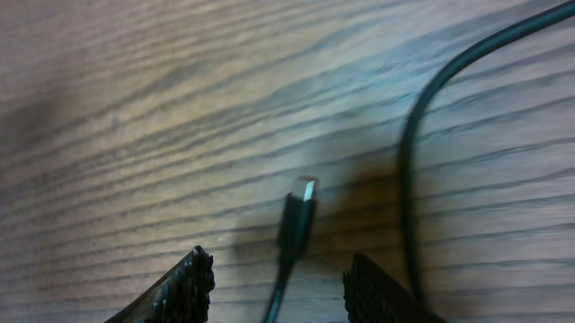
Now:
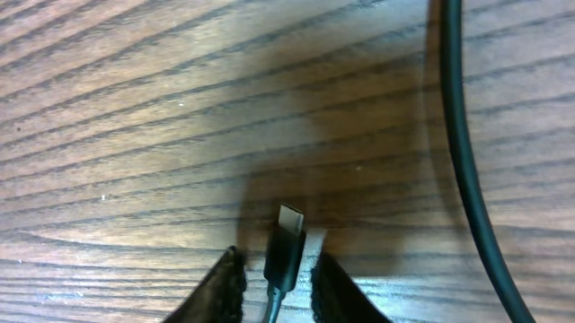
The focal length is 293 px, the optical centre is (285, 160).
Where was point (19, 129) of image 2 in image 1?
[94, 244]
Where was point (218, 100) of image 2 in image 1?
[248, 238]
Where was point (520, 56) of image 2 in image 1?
[467, 228]
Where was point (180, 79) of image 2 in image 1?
[221, 221]
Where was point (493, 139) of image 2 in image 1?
[457, 289]
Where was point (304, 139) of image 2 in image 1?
[310, 275]
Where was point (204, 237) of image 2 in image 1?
out of view
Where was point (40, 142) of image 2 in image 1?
[107, 255]
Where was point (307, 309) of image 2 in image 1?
out of view
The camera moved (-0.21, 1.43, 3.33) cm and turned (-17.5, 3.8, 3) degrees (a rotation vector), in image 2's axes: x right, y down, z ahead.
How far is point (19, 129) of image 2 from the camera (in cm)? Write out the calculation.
Same point in image 1: (94, 244)
Lens distortion: small
Without the rotation = (94, 244) rotated by (17.5, -3.8, -3) degrees = (77, 164)
Parallax in x = 77 - 19 = 58 px
Pixels from centre = 77 - 285 = -208 px
Depth = (focal length * move right - pixels from centre * move ahead) / parallax = (293 * (-0.21) - (-208) * 3.33) / 58 = (-61.53 - (-692.64)) / 58 = 631.11 / 58 = 10.9 cm
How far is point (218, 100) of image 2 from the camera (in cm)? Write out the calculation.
Same point in image 1: (248, 238)
Lens distortion: small
Without the rotation = (248, 238) rotated by (17.5, -3.8, -3) degrees = (231, 149)
Parallax in y = 149 - 100 = 49 px
Pixels from centre = 149 - 160 = -11 px
Depth = (focal length * move down - pixels from centre * move ahead) / parallax = (293 * 1.43 - (-11) * 3.33) / 49 = (418.99 - (-36.63)) / 49 = 455.62 / 49 = 9.3 cm
